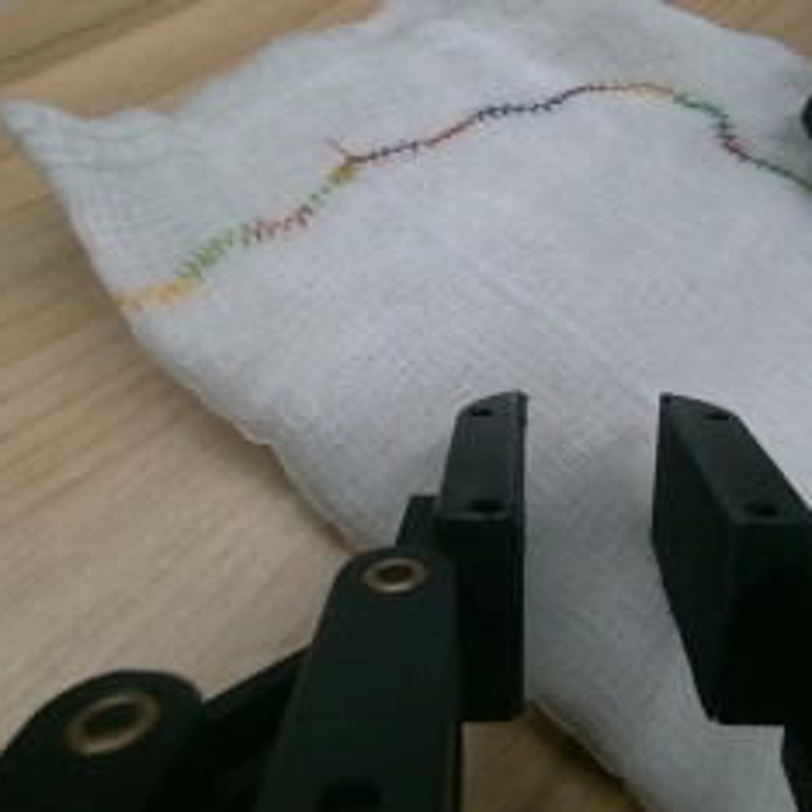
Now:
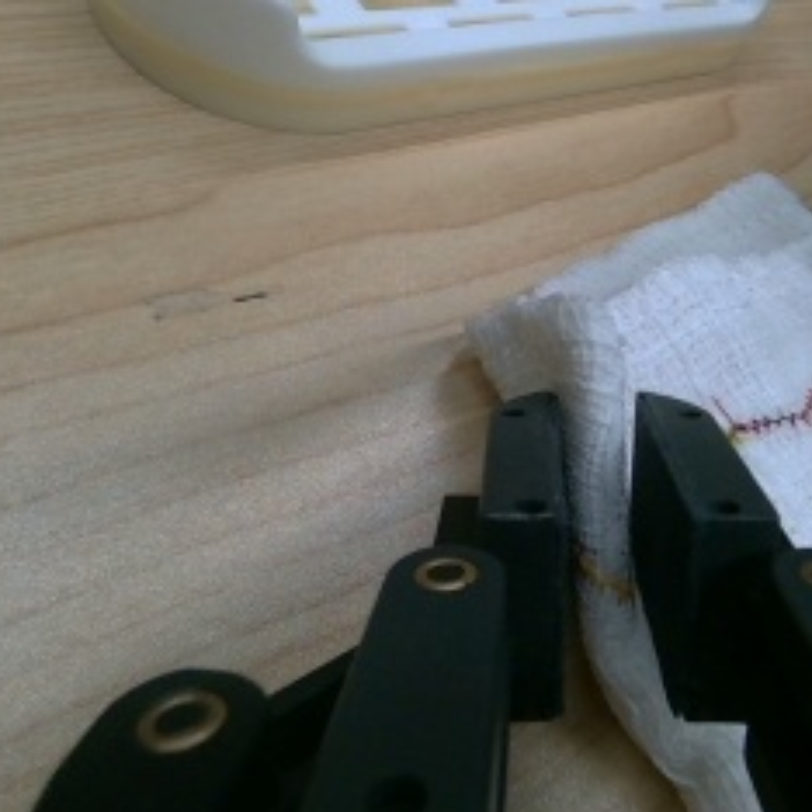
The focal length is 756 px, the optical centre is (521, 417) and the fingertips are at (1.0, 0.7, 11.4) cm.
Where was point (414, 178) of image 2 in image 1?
[55, 93]
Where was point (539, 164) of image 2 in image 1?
[189, 45]
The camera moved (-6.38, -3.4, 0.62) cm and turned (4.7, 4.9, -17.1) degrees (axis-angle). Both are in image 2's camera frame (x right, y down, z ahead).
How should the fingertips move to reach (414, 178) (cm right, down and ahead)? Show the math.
In image 1: (55, 93)
Lens distortion: small
With the camera's turn undone = (55, 93) rotated by (-4.7, -4.9, 17.1) degrees = (94, 17)
Shift in x = 94 − 414 = -320 px
Pixels from centre = 94 − 521 = -427 px
Depth = (focal length × move right − pixels from centre × move ahead) ÷ shift = (756 × (-6.38) − (-427) × 0.62) ÷ (-320) = (-4823.28 − (-264.74)) ÷ (-320) = -4558.54 ÷ (-320) = 14.2 cm
Right of the camera = (x − centre x) × depth ÷ focal length = (414 − 521) × 14.2 ÷ 756 = -2.0 cm
Down from the camera = (y − centre y) × depth ÷ focal length = (178 − 417) × 14.2 ÷ 756 = -4.5 cm
Offset = (right, down, depth) − fingertips = (-2.0, -4.5, 14.2) − (1.0, 0.7, 11.4) = (-3.0, -5.2, 2.8) cm
Between the fingers? no
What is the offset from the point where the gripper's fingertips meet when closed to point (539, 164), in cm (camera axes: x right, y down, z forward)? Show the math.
In image 1: (189, 45)
Lens distortion: small
With the camera's turn undone = (189, 45) rotated by (-4.7, -4.9, 17.1) degrees = (242, 18)
Shift in x = 242 − 539 = -297 px
Pixels from centre = 242 − 521 = -279 px
Depth = (focal length × move right − pixels from centre × move ahead) ÷ shift = (756 × (-6.38) − (-279) × 0.62) ÷ (-297) = (-4823.28 − (-172.98)) ÷ (-297) = -4650.3 ÷ (-297) = 15.7 cm
Right of the camera = (x − centre x) × depth ÷ focal length = (539 − 521) × 15.7 ÷ 756 = 0.4 cm
Down from the camera = (y − centre y) × depth ÷ focal length = (164 − 417) × 15.7 ÷ 756 = -5.3 cm
Offset = (right, down, depth) − fingertips = (0.4, -5.3, 15.7) − (1.0, 0.7, 11.4) = (-0.6, -6.0, 4.3) cm
Between the fingers? no
